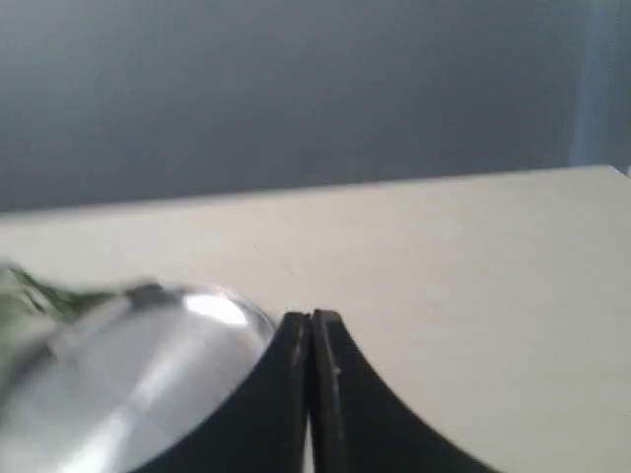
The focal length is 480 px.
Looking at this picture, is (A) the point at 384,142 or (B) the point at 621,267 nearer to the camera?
(B) the point at 621,267

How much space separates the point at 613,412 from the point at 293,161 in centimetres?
74.0

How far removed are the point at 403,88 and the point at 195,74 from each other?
15.28 inches

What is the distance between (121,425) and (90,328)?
12.9 centimetres

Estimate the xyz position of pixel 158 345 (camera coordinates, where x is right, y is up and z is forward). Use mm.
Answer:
(-139, -116, 437)

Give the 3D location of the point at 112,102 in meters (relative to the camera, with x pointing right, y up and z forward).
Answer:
(-0.378, 0.214, 0.921)

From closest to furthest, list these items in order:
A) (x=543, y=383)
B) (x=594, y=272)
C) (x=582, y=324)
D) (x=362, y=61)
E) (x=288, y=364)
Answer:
(x=288, y=364) → (x=543, y=383) → (x=582, y=324) → (x=594, y=272) → (x=362, y=61)

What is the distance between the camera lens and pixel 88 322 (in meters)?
0.47

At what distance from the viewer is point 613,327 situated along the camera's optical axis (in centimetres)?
39.8

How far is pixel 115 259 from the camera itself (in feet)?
1.96

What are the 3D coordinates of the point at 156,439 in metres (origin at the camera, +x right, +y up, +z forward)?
(-0.115, -0.162, 0.356)

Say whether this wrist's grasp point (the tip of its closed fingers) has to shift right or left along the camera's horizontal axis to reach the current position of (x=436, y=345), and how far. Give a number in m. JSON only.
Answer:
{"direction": "right", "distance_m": 0.102}

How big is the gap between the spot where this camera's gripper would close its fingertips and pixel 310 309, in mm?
350

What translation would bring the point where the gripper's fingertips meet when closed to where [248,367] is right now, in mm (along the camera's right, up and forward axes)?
(-53, -93, 284)

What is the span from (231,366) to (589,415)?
0.27m

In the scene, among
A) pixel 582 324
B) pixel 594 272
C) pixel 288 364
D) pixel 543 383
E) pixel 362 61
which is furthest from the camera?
pixel 362 61

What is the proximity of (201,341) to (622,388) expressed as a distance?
0.33m

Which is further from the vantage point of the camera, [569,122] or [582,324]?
[569,122]

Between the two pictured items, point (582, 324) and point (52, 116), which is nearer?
point (582, 324)

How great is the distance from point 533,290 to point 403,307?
0.12m

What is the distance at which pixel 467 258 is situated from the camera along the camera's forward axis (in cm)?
51.1

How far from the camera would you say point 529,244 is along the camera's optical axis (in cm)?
52.1

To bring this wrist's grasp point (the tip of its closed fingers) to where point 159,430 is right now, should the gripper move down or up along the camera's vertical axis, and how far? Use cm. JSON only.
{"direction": "down", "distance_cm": 12.6}

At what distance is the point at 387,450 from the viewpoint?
0.208ft

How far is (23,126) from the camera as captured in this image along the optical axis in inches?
37.01

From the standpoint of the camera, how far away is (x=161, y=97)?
0.92 m

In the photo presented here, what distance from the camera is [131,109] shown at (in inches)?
36.52
